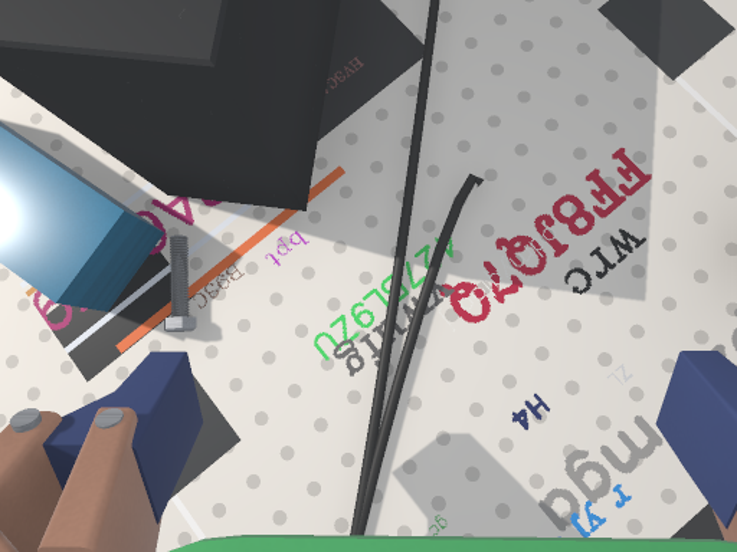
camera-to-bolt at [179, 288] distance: 168 mm
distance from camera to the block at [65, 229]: 152 mm
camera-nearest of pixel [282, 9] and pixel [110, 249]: Pixel [282, 9]
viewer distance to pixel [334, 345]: 168 mm
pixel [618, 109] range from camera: 175 mm
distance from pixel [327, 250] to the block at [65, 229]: 80 mm
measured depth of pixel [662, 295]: 164 mm
